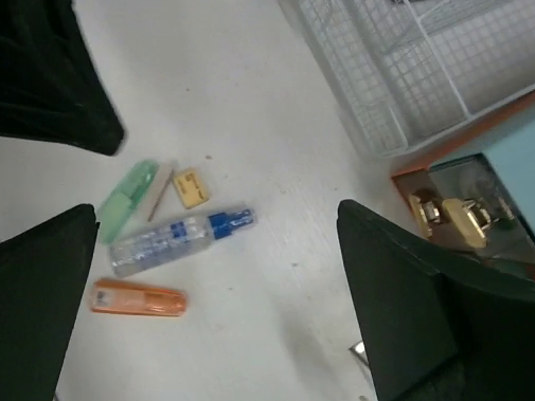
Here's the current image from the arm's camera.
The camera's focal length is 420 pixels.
Seen through the front of a slide of this image, which side holds the bottle at (x=149, y=249), left or right? Format: JSON
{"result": "left"}
Seen from the wrist camera, if a straight sideways move brings the gripper against the bottle at (x=149, y=249), which side of the bottle at (x=149, y=249), right or left, gets touched? Format: JSON
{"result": "right"}
